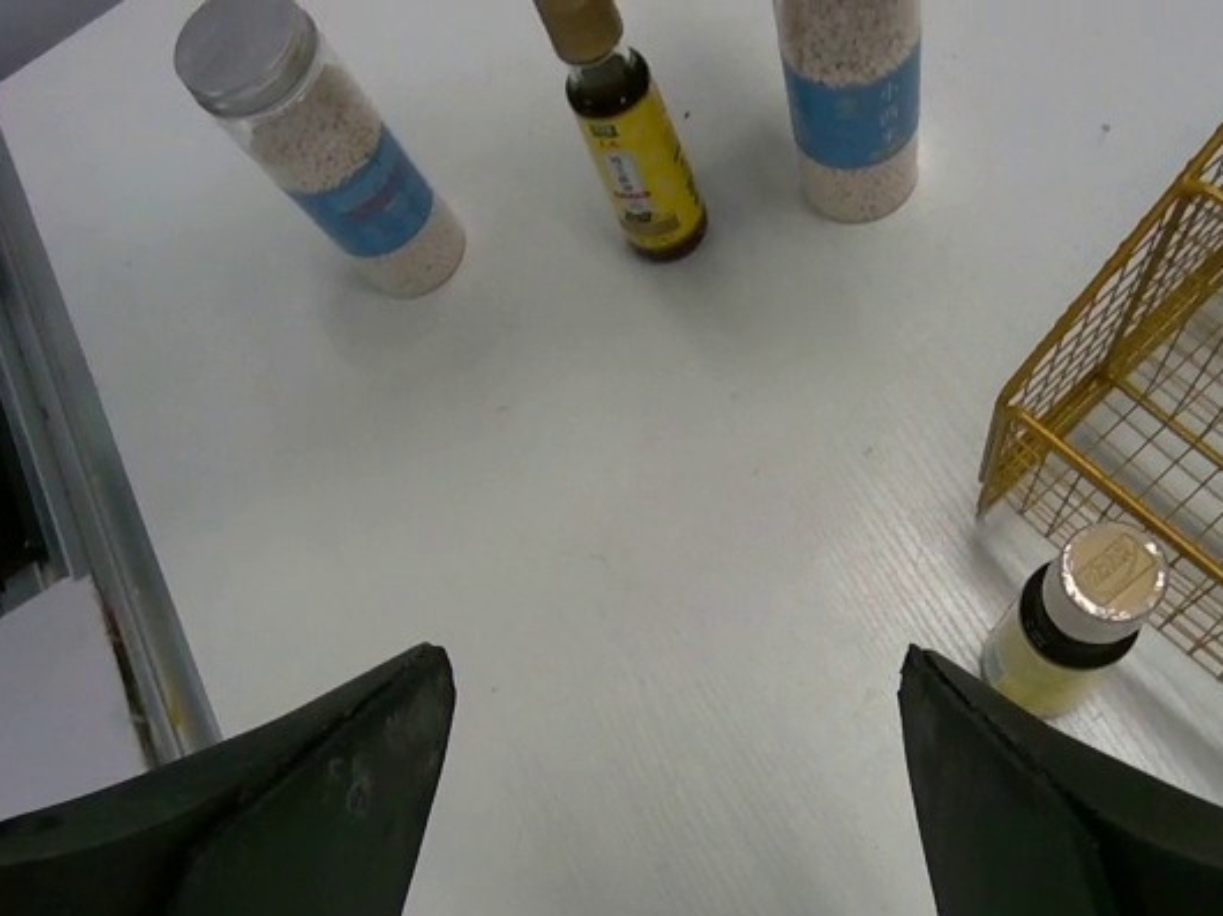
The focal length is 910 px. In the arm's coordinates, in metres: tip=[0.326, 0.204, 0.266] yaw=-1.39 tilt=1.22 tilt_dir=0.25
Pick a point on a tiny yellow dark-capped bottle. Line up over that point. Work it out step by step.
Tiny yellow dark-capped bottle: at (612, 93)
Going straight down, the gripper lands at: (807, 791)
Gap right in the image: about -0.061 m
Gap up in the image: about 0.270 m
Image right, in the arm's axes = (cos(yaw), sin(yaw)) = (cos(-1.39), sin(-1.39)) = (0.180, -0.984)
Image up, in the arm's axes = (-sin(yaw), cos(yaw)) = (0.984, 0.180)
Move = gap right * image right + gap up * image up = -0.061 * (0.180, -0.984) + 0.270 * (0.984, 0.180) = (0.255, 0.109) m
Target = tip + move = (0.326, 0.204) + (0.255, 0.109) = (0.581, 0.313) m
Distance to move = sqrt(0.255^2 + 0.109^2) = 0.277 m
Lined up before moving (within 0.02 m)? 0.277 >= 0.02, so no
